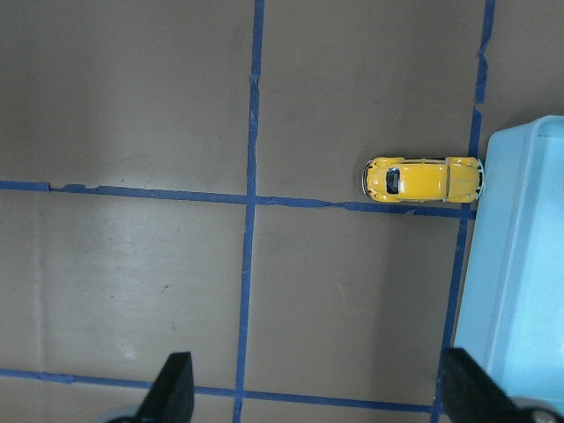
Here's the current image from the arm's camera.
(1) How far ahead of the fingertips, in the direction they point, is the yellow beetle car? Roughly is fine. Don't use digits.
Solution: twenty-seven centimetres
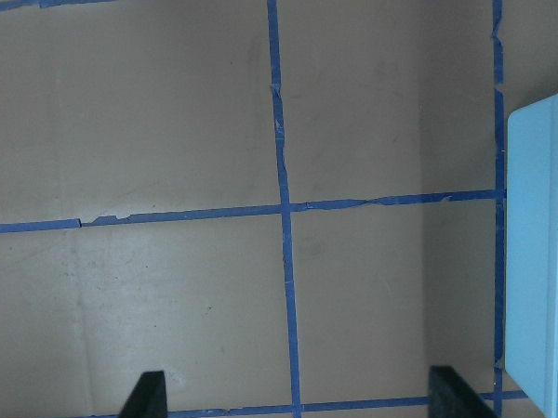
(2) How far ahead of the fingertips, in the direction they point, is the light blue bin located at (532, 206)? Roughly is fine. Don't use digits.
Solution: twenty-eight centimetres
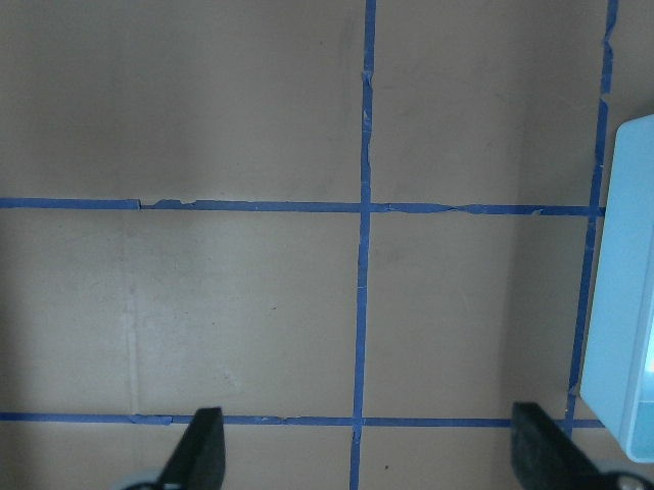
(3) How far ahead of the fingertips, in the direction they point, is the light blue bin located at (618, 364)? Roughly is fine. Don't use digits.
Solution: twenty-eight centimetres
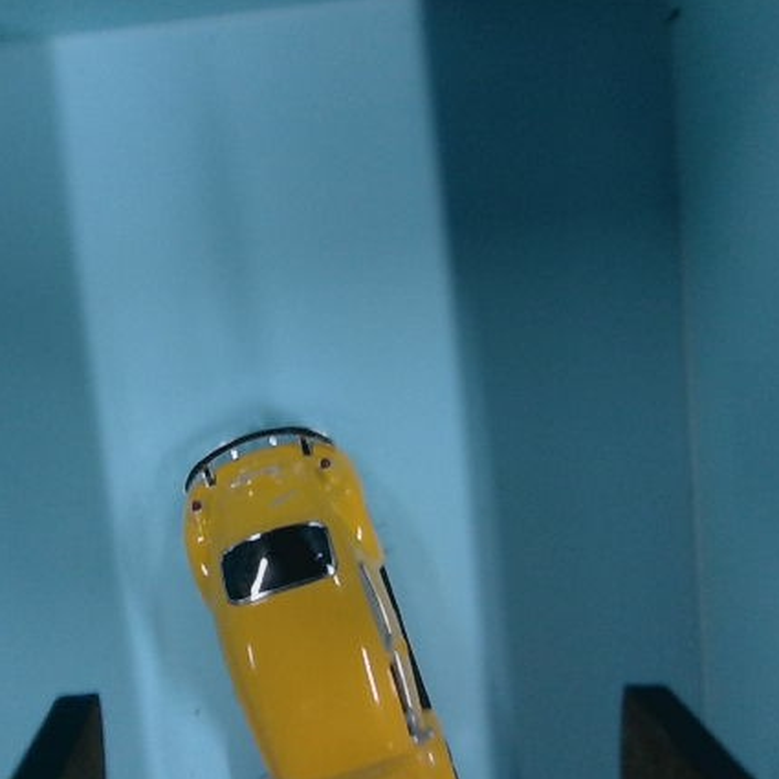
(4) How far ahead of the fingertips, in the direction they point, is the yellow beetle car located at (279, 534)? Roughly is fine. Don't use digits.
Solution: four centimetres
